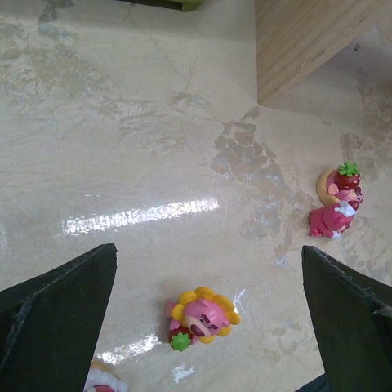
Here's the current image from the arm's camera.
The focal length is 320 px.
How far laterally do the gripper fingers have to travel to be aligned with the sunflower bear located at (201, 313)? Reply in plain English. That's 0.4 in left.
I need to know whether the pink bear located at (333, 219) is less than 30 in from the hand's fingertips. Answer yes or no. Yes
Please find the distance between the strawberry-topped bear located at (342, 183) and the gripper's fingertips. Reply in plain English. About 11.9 in straight-line.
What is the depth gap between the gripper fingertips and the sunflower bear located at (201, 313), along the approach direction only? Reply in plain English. 1.0 in in the pointing direction.
